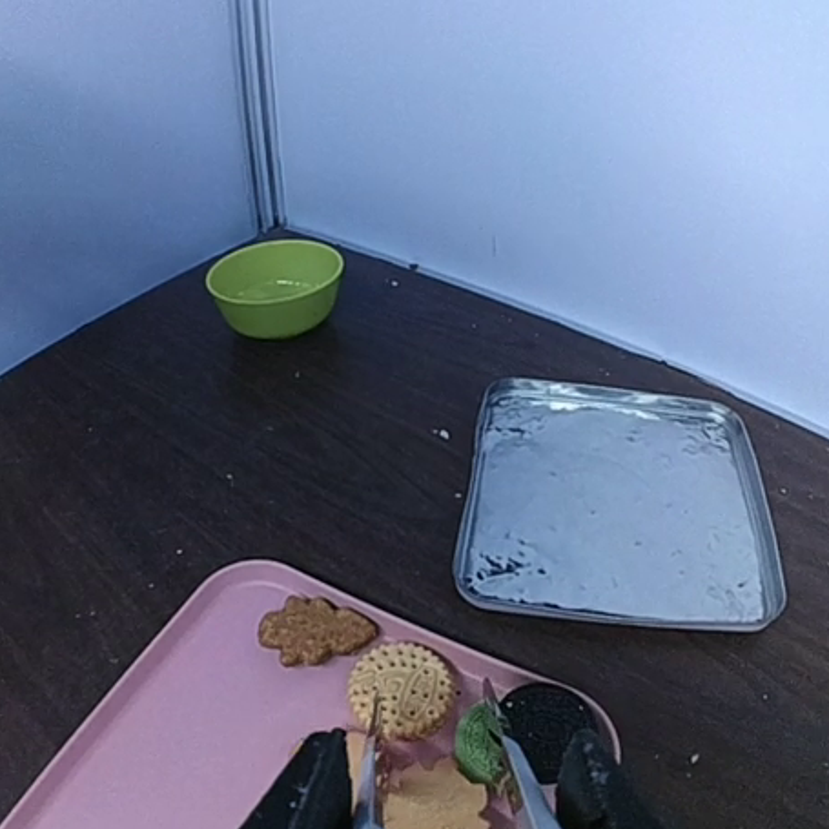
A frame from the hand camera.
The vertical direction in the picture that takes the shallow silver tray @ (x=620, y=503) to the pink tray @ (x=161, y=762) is down.
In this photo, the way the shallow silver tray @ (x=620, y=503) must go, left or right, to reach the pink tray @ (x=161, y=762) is left.
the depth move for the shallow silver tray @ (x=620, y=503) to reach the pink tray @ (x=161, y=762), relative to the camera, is closer
